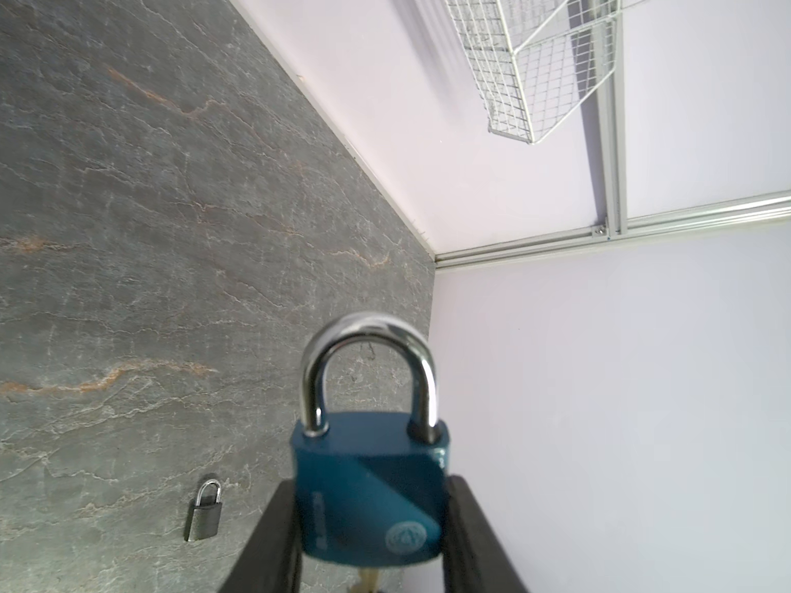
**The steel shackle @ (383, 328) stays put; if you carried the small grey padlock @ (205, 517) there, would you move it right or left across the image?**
right

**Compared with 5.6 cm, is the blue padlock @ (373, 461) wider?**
no

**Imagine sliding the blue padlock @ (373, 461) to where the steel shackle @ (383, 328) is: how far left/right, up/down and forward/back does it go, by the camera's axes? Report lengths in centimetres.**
right 0.2 cm, up 2.8 cm, back 0.4 cm

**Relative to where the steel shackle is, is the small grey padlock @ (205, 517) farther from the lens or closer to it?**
farther

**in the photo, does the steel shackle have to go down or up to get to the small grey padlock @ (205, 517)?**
down

